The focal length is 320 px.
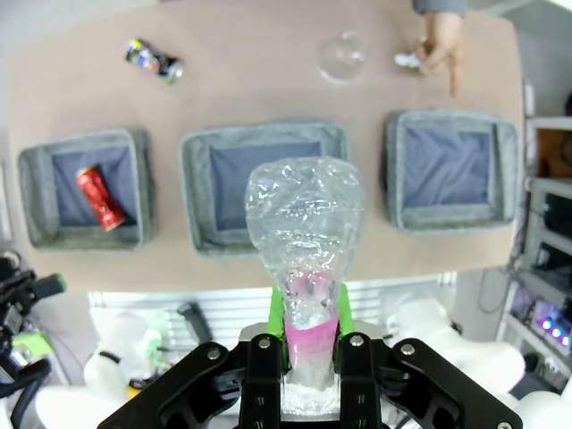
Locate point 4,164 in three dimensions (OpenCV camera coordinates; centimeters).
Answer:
(-154.4, -32.1, 131.2)

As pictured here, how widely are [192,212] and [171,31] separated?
1.156 feet

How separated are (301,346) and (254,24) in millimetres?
590

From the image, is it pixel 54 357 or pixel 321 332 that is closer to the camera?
pixel 321 332

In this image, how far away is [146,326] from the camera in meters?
0.83

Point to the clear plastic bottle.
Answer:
[304, 215]

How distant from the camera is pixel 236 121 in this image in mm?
583

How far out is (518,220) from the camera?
1597 millimetres

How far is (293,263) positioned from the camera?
4.73 inches

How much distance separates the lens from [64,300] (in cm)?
167.5

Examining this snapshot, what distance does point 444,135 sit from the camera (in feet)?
1.96

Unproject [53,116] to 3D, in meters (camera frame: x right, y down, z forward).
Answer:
(-0.496, -0.228, 0.553)

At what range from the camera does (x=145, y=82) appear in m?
0.55

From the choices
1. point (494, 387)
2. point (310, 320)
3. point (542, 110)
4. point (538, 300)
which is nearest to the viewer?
point (310, 320)

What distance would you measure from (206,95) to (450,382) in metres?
0.59

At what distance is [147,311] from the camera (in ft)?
2.73

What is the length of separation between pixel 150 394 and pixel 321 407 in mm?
75

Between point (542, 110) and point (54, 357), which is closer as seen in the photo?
point (542, 110)
